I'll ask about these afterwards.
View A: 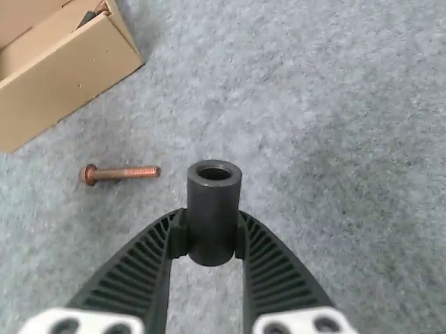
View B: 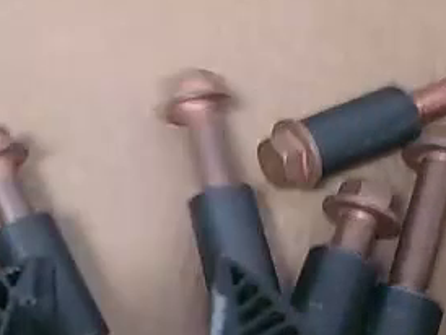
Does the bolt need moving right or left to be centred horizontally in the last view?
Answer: left
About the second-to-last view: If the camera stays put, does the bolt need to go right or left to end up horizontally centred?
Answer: right
